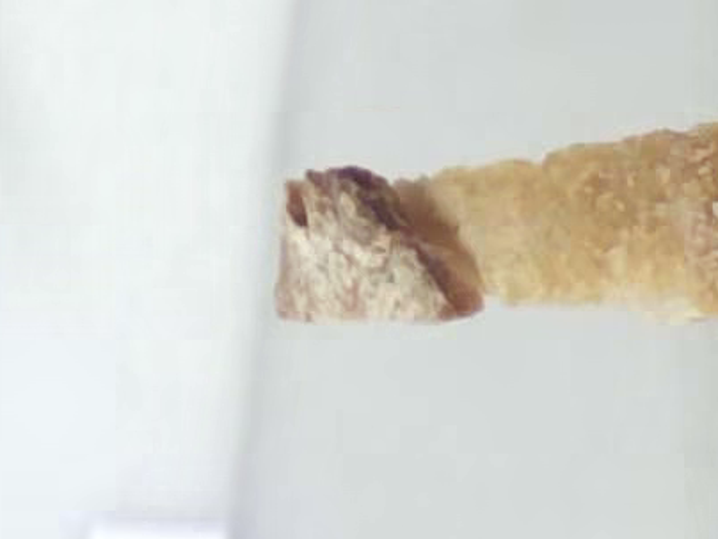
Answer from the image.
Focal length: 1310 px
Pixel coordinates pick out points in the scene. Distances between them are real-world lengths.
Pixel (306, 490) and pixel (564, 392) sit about 14.1 centimetres from each other.
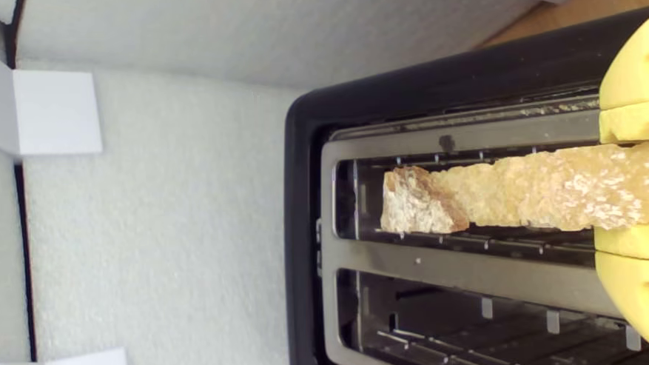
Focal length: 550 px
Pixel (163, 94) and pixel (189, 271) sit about 17.2 centimetres from each other.
